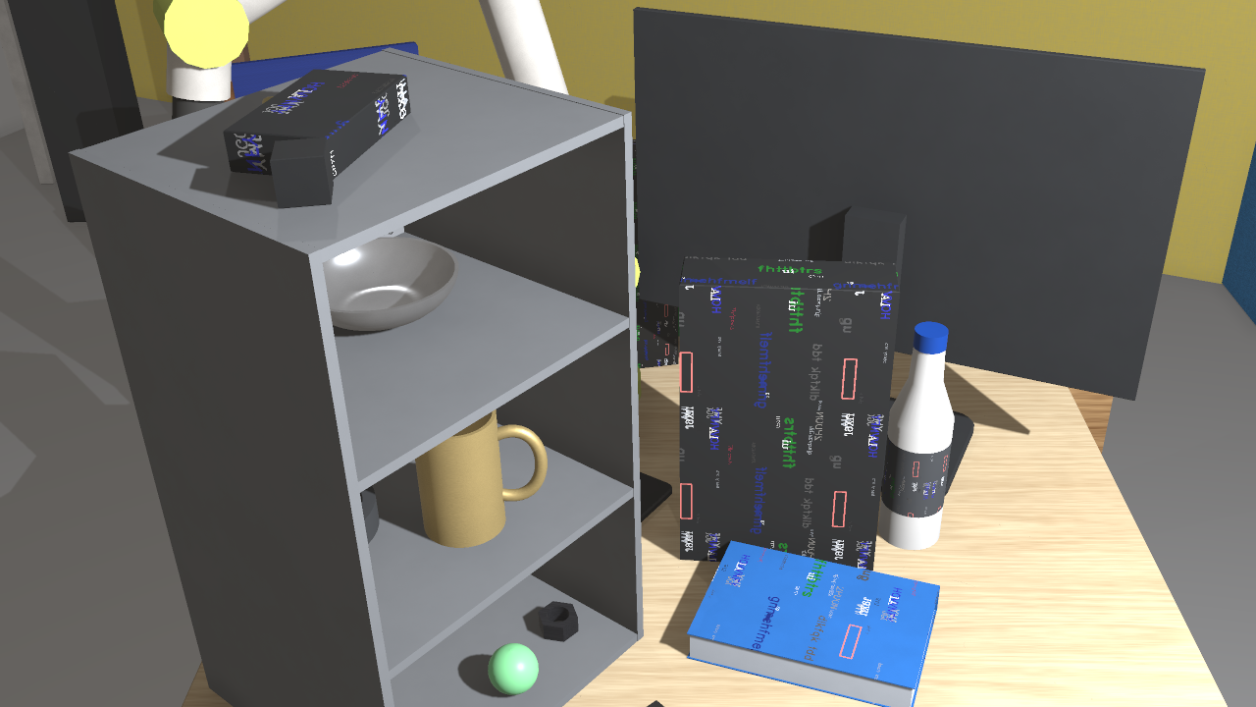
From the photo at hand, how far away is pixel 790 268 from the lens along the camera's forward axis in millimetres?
1108

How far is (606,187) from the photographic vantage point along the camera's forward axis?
93.4 cm

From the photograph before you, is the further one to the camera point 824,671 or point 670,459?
point 670,459

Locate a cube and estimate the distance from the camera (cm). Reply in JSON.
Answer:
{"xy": [301, 173], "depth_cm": 75.9}

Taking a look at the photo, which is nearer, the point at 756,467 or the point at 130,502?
the point at 756,467

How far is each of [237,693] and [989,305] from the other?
78.6 cm

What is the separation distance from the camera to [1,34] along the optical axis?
158.10 inches

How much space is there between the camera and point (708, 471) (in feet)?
3.882

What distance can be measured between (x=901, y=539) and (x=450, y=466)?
50.1cm

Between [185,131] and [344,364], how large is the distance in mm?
196

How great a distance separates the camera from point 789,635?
3.629 ft

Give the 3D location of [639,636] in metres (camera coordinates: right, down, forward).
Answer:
(0.010, 0.255, 1.146)

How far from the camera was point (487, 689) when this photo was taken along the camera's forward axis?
3.571 feet

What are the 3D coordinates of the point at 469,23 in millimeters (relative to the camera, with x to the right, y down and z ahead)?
(-519, -1081, 4166)

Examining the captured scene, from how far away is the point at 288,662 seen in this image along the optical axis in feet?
3.184

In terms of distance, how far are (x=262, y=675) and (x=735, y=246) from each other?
0.647 meters

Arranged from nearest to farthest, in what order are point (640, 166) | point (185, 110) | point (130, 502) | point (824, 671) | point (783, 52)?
point (824, 671)
point (185, 110)
point (783, 52)
point (640, 166)
point (130, 502)

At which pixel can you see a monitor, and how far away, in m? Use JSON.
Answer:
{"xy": [922, 182], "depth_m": 1.231}

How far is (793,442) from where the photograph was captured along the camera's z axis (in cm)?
115.6
